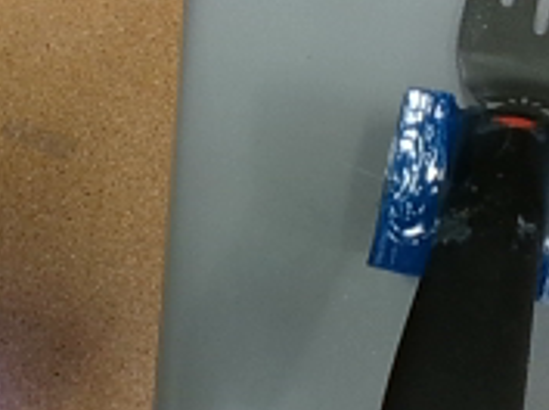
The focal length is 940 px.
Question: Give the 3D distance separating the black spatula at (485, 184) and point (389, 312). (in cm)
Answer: 5.5 centimeters

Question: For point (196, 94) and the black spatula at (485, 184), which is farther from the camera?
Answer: Point (196, 94) is the farther one.

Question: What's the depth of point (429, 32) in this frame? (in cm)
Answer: Depth: 26.8 centimeters.

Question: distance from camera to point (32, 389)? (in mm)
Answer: About 515 millimeters.

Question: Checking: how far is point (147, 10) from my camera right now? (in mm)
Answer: Maybe 587 millimeters.

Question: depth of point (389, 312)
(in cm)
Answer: Roughly 24.4 centimeters from the viewpoint.

